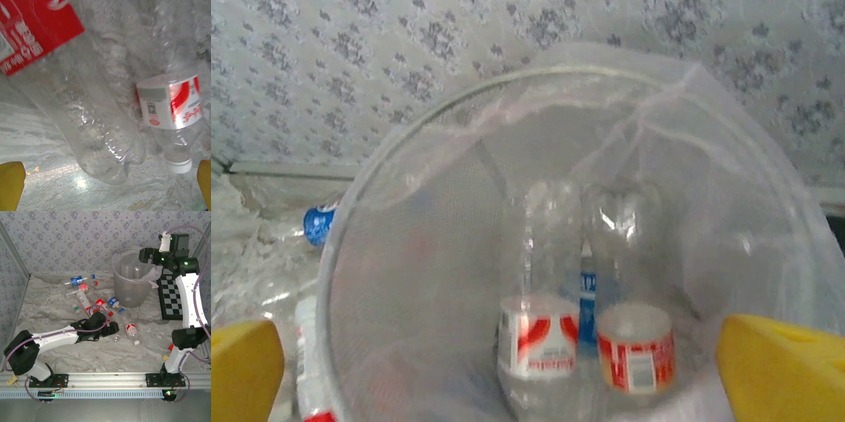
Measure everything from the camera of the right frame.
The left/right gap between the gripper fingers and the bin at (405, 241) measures 6.6 cm to the left.
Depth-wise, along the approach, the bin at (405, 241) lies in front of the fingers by 20.1 cm.
